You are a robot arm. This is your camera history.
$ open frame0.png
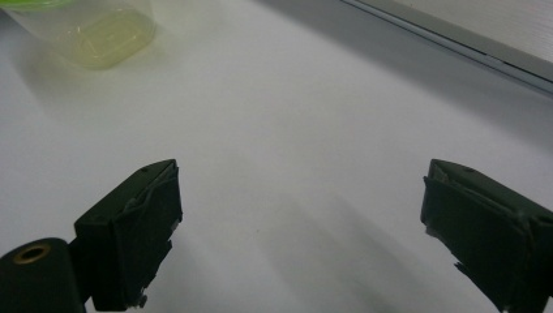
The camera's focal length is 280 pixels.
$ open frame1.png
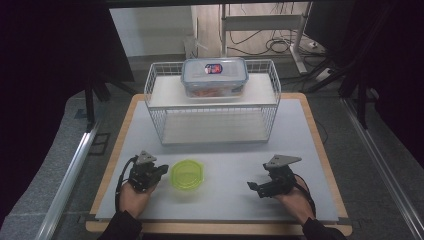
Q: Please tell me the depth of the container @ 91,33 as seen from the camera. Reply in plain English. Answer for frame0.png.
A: Around 23.5cm.
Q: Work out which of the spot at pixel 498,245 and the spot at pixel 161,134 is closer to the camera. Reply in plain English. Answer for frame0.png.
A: Going with the spot at pixel 498,245.
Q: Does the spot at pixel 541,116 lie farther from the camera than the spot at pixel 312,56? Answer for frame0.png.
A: No
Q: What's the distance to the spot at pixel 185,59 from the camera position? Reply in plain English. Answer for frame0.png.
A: Roughly 20.6cm.
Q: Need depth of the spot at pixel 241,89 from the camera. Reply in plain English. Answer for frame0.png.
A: 18.5cm.
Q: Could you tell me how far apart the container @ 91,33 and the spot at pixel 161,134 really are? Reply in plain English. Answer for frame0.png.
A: My estimate is 13.8cm.
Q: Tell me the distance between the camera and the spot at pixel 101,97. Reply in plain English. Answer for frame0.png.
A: Somewhere near 19.4cm.
